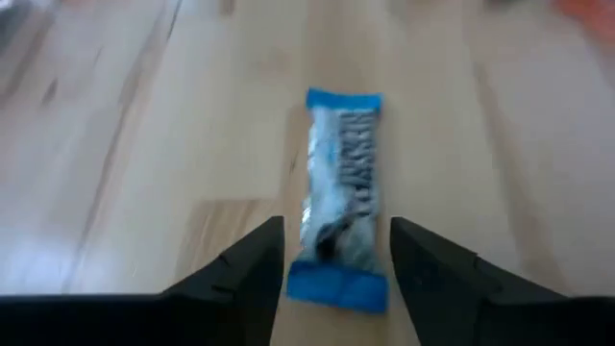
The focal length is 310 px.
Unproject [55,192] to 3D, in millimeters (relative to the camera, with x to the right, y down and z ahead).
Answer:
(-140, 9, 169)

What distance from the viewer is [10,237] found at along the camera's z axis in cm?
16.2

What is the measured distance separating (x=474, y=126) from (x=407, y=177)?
36 mm

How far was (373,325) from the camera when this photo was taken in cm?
10.7

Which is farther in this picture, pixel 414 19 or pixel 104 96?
pixel 104 96

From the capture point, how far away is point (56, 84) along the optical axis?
0.214m

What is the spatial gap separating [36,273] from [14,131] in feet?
0.364

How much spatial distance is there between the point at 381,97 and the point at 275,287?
9.6 centimetres

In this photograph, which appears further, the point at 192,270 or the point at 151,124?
the point at 151,124

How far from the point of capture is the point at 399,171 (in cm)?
12.9

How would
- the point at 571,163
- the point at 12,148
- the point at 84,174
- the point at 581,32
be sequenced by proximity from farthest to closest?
the point at 12,148, the point at 84,174, the point at 581,32, the point at 571,163

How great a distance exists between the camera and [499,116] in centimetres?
12.9

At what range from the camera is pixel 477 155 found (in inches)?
4.89

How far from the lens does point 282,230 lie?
9.6cm

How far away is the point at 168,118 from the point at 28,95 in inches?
5.03

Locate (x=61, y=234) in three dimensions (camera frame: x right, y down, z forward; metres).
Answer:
(-0.125, 0.030, 0.155)

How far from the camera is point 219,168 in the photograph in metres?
0.151
